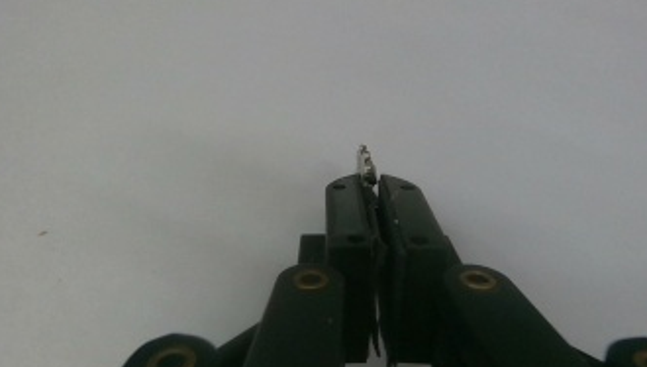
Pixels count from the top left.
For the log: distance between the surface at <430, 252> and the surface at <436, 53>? 12.6 cm
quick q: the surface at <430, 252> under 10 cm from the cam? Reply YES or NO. YES
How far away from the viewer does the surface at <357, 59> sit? 17.5 cm
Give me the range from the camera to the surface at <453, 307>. 6.6 cm
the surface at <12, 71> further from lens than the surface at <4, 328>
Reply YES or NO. YES
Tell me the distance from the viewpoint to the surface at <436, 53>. 17.8 cm
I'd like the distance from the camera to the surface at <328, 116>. 15.8 cm
